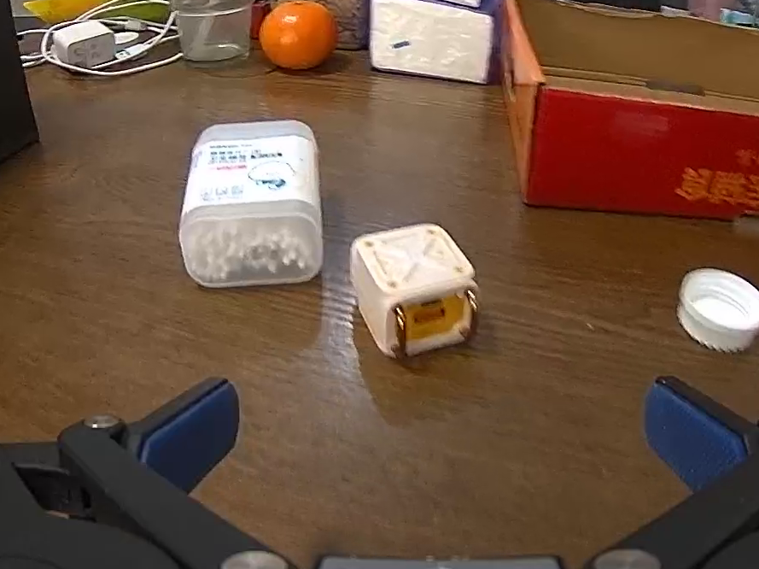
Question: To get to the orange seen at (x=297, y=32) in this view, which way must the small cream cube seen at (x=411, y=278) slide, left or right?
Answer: left

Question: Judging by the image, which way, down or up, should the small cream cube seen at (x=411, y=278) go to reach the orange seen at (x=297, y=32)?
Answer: up

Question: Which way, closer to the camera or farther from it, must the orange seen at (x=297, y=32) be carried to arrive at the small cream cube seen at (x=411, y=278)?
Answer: closer

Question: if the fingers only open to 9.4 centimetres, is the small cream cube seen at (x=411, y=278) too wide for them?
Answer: no

